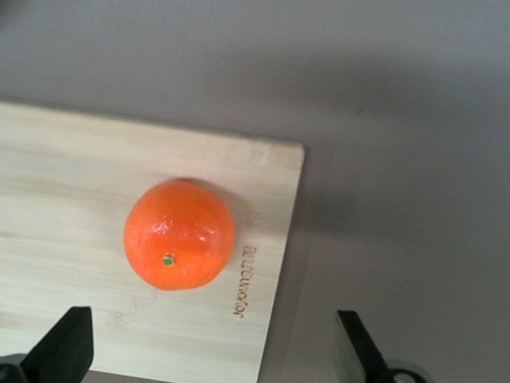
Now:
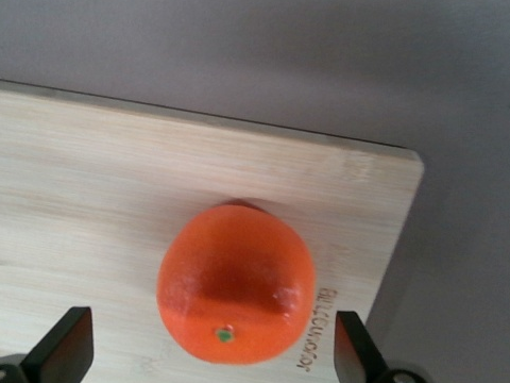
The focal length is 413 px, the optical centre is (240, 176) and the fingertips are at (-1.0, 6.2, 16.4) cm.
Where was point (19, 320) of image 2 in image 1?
[19, 284]
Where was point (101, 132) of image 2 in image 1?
[87, 132]
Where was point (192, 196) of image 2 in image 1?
[149, 177]
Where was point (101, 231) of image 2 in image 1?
[85, 207]
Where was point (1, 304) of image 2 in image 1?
[6, 271]
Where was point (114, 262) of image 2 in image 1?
[94, 231]
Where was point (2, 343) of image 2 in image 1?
[5, 305]
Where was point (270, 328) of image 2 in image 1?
[198, 256]
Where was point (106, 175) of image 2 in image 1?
[90, 164]
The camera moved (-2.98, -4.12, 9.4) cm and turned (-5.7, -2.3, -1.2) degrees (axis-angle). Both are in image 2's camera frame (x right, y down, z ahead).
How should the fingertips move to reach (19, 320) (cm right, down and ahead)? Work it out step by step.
Same point in image 1: (19, 284)
Lens distortion: small
With the camera's turn undone = (19, 284) rotated by (5.7, 2.3, 1.2) degrees = (42, 235)
Parallax in y = 235 - 320 = -85 px
Pixels from centre = 235 - 176 = 59 px
Depth = (focal length * move down - pixels from centre * move ahead) / parallax = (413 * (-4.12) - 59 * 9.4) / (-85) = (-1701.56 - 554.6) / (-85) = -2256.16 / (-85) = 26.5 cm
Right of the camera ~ -14.3 cm
Down from the camera ~ 9.4 cm
Offset = (right, down, depth) - fingertips = (-14.3, 9.4, 26.5) - (-1.0, 6.2, 16.4) = (-13.3, 3.2, 10.1) cm
Would the fingertips close on that exact spot? no
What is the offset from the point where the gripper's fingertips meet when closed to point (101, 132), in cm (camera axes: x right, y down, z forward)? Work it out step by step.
Same point in image 1: (87, 132)
Lens distortion: small
With the camera's turn undone = (87, 132) rotated by (5.7, 2.3, 1.2) degrees = (105, 88)
Parallax in y = 88 - 132 = -44 px
Pixels from centre = 88 - 176 = -88 px
Depth = (focal length * move down - pixels from centre * move ahead) / parallax = (413 * (-4.12) - (-88) * 9.4) / (-44) = (-1701.56 - (-827.2)) / (-44) = -874.36 / (-44) = 19.9 cm
Right of the camera = (x - centre x) * depth / focal length = (101 - 240) * 19.9 / 413 = -6.7 cm
Down from the camera = (y - centre y) * depth / focal length = (132 - 176) * 19.9 / 413 = -2.1 cm
Offset = (right, down, depth) - fingertips = (-6.7, -2.1, 19.9) - (-1.0, 6.2, 16.4) = (-5.7, -8.3, 3.5) cm
Would the fingertips close on that exact spot? no
